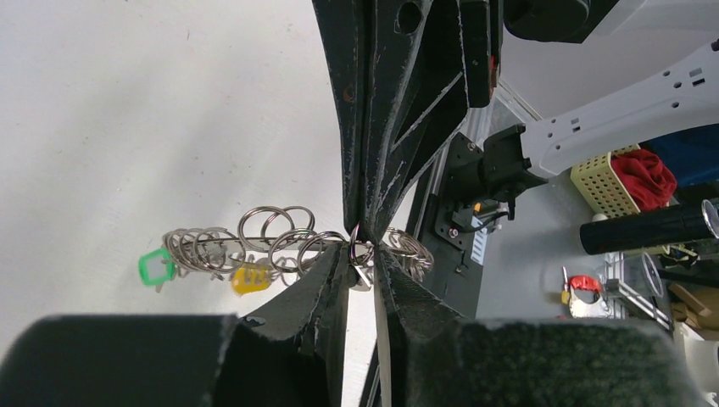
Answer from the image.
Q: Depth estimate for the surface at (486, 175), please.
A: The distance between the lens and the surface at (486, 175) is 513mm.
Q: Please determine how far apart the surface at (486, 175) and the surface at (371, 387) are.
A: Measured in 3D, the distance from the surface at (486, 175) to the surface at (371, 387) is 312mm.
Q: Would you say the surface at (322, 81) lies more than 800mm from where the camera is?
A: no
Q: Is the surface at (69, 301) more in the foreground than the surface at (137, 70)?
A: yes
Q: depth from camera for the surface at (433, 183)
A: The scene depth at the surface at (433, 183) is 571mm.
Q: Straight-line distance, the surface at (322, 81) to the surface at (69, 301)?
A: distance from the surface at (322, 81) to the surface at (69, 301) is roughly 363mm
